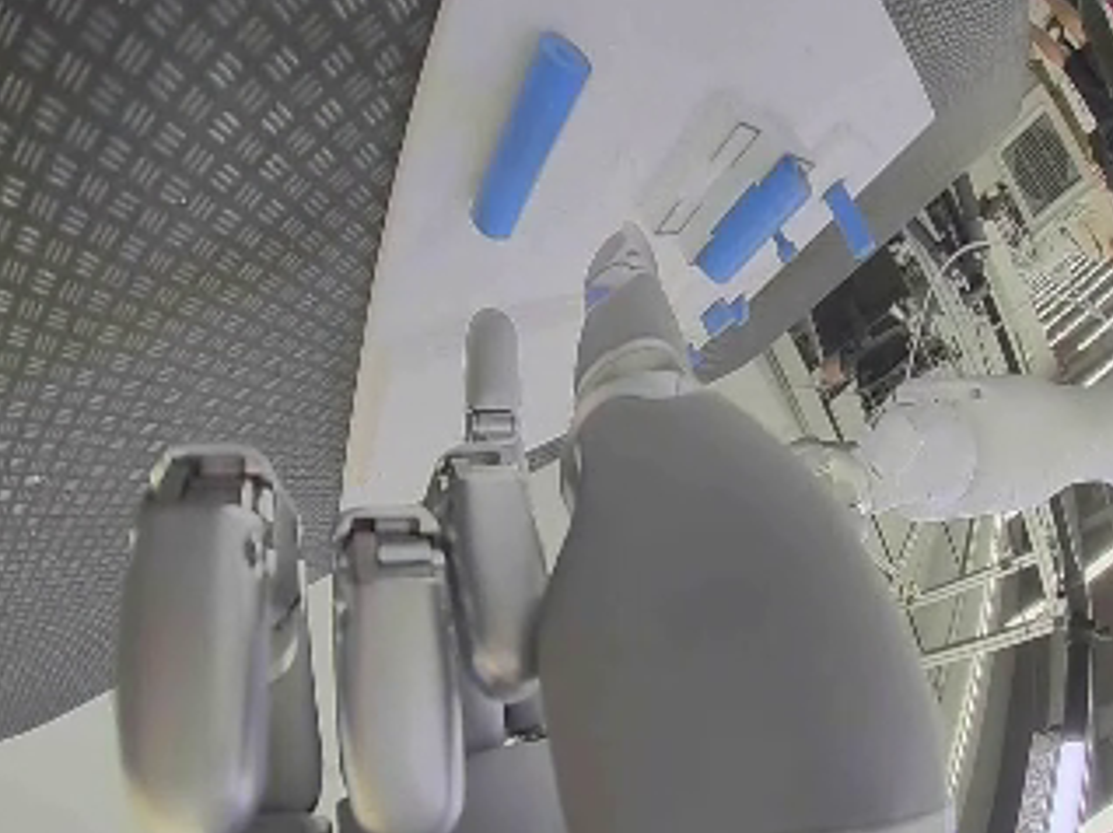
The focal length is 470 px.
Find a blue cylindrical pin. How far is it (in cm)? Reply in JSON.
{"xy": [558, 71], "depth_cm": 9.5}
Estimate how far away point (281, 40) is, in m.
0.069
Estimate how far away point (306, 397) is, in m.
0.173
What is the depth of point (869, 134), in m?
0.241
